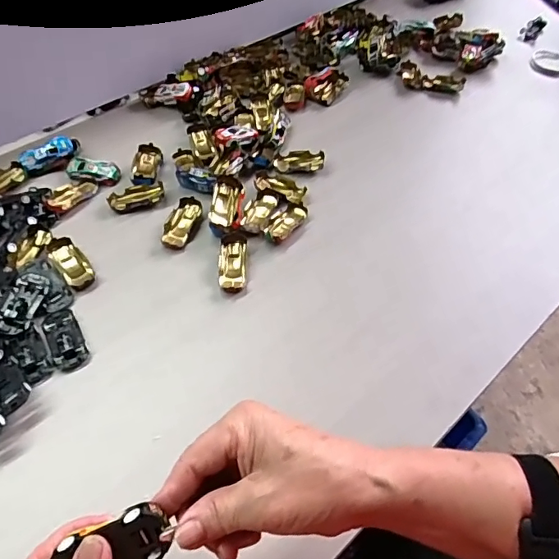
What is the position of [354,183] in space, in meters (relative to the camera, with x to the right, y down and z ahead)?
(0.094, -0.121, 0.602)

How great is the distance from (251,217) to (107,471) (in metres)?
0.286

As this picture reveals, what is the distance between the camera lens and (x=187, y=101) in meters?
0.664

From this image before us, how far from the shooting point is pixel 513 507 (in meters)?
0.263

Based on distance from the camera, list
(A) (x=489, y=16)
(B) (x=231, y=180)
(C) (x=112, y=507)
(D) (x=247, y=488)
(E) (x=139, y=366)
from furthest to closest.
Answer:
(A) (x=489, y=16) → (B) (x=231, y=180) → (E) (x=139, y=366) → (C) (x=112, y=507) → (D) (x=247, y=488)

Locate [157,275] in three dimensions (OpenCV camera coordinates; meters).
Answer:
(-0.126, -0.005, 0.504)

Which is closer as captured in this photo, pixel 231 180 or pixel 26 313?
pixel 26 313

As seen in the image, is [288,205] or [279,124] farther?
[279,124]

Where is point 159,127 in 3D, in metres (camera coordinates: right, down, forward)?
(-0.161, -0.205, 0.649)

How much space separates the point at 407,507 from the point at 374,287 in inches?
10.16

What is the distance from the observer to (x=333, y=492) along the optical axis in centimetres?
25.5

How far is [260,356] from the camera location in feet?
1.462

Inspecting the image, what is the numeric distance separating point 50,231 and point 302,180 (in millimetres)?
288

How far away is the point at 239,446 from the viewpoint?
0.890 ft

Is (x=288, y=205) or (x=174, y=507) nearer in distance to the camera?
(x=174, y=507)

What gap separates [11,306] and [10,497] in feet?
0.540

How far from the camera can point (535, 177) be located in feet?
1.879

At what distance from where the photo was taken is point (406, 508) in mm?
263

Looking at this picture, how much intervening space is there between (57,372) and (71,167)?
26.7 cm

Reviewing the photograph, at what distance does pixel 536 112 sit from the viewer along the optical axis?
0.641m

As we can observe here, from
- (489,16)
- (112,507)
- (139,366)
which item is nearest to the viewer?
(112,507)

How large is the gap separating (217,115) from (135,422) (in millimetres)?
401

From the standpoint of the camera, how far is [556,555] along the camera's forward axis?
263mm
